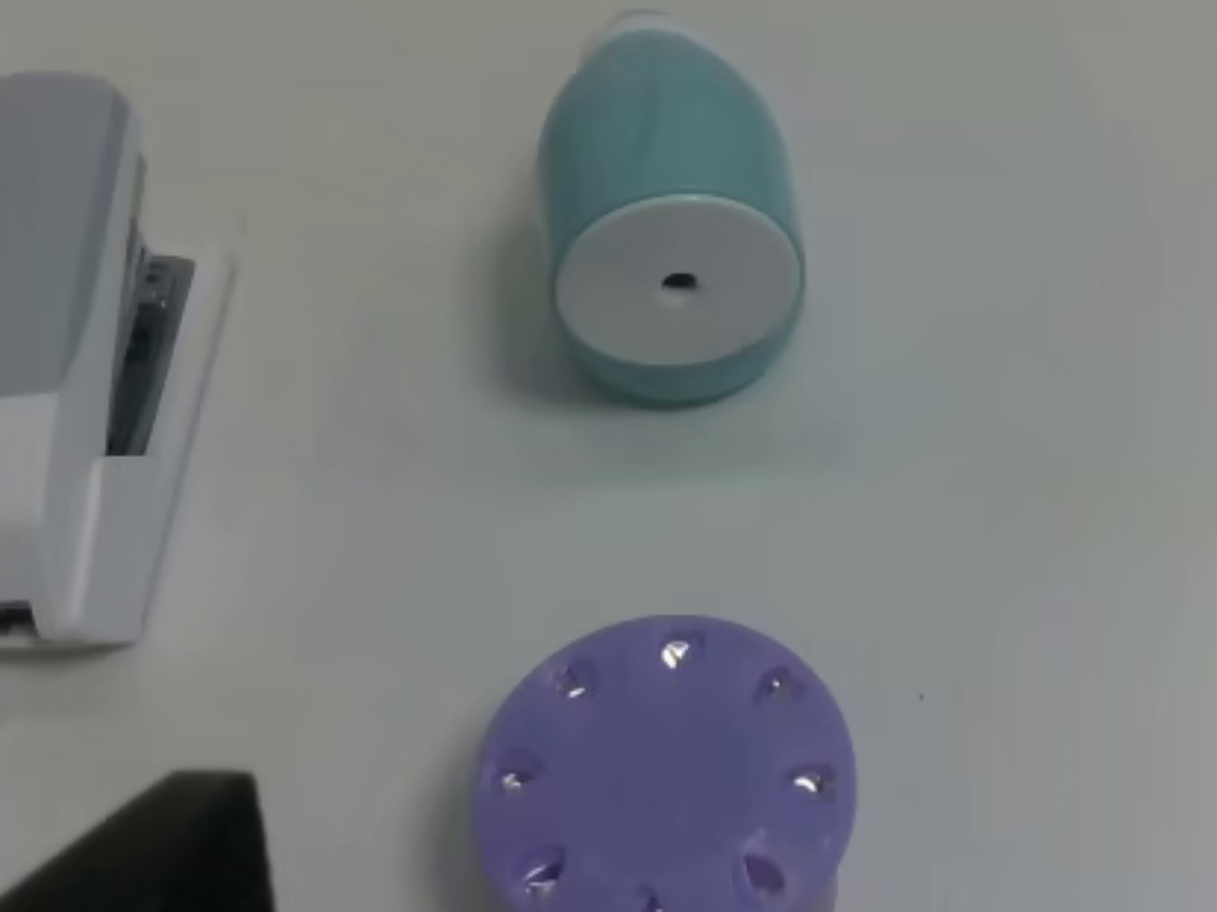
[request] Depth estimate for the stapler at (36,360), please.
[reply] 41 cm.
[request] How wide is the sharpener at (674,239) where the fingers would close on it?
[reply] 6 cm.
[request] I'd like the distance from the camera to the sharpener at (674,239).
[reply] 41 cm.
